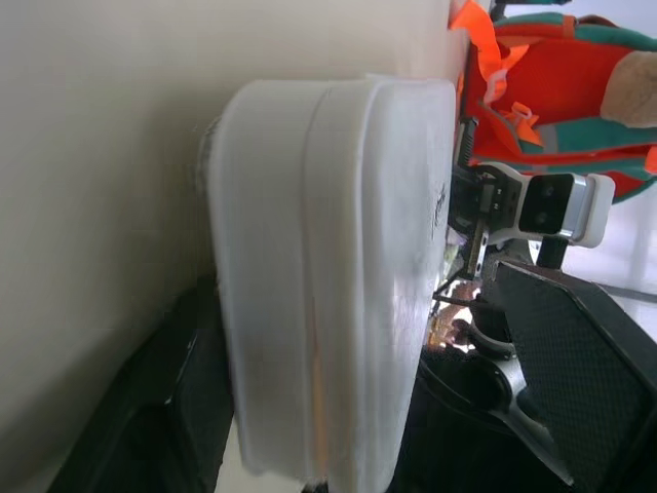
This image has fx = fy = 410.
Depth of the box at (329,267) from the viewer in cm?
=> ~6.2 cm.
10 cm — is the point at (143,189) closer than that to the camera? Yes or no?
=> Yes.
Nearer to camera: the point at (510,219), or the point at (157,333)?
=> The point at (157,333).
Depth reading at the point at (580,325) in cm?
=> ~6.7 cm.
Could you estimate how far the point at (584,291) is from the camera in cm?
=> ~7.3 cm.
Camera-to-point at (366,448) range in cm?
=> ~7.4 cm.
